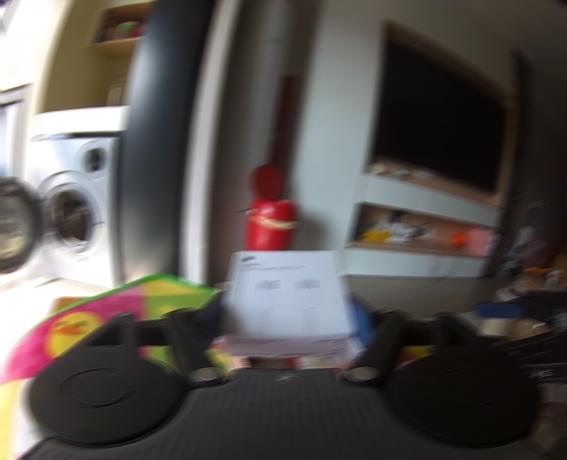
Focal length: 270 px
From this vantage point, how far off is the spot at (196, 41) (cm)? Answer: 91.7 cm
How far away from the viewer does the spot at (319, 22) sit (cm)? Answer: 134.6 cm
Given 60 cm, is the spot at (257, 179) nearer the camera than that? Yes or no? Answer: no
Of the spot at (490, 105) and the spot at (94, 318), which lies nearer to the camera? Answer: the spot at (94, 318)
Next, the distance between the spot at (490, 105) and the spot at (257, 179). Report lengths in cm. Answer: 234.3 cm
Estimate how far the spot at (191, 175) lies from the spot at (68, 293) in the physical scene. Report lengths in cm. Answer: 96.1 cm
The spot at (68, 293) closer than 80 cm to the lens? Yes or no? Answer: no
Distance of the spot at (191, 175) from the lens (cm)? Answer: 111.4 cm
